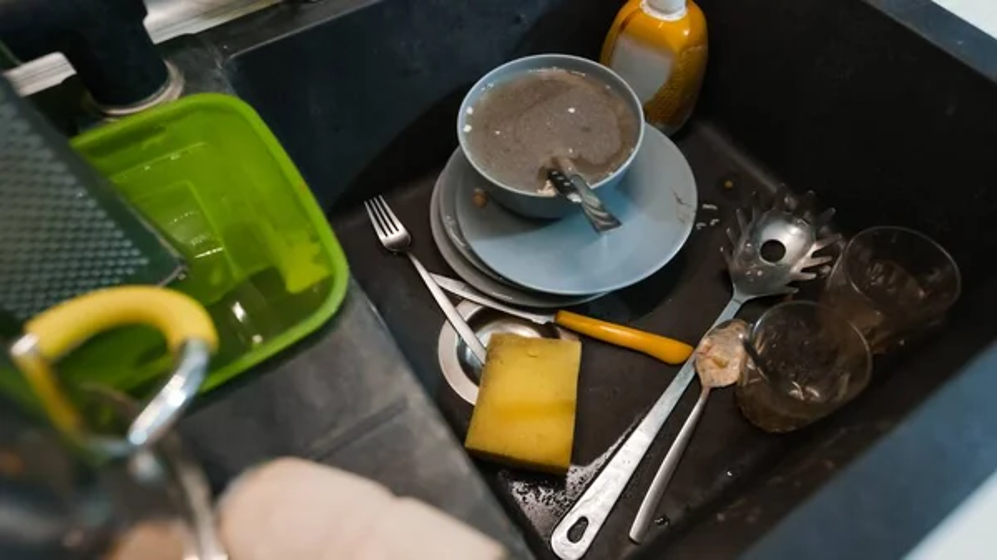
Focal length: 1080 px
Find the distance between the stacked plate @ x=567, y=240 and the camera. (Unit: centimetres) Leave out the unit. 84.5
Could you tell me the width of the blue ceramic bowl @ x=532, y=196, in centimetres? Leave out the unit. 13.1
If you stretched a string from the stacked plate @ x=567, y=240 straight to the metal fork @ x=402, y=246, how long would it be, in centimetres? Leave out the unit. 13.9
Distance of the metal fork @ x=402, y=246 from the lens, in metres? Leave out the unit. 0.887
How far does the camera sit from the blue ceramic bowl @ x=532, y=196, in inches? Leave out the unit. 31.3
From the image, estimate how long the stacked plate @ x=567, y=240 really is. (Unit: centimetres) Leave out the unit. 19.9
